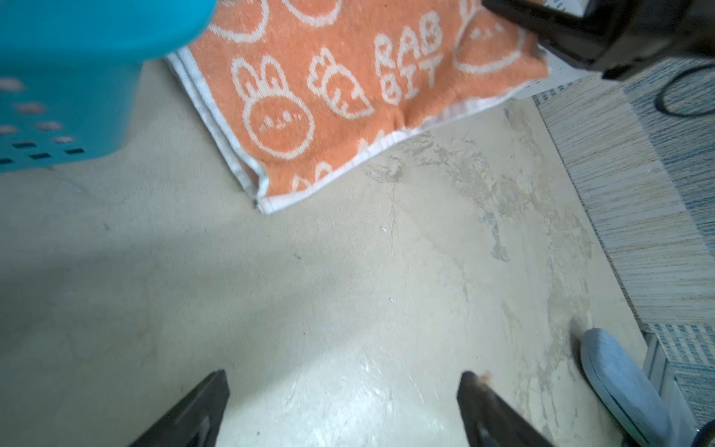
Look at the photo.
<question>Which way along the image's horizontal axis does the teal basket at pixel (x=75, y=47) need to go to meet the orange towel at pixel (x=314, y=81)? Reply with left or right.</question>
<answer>Right.</answer>
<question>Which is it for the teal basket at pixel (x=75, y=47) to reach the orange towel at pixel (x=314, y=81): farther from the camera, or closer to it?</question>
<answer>Farther.</answer>
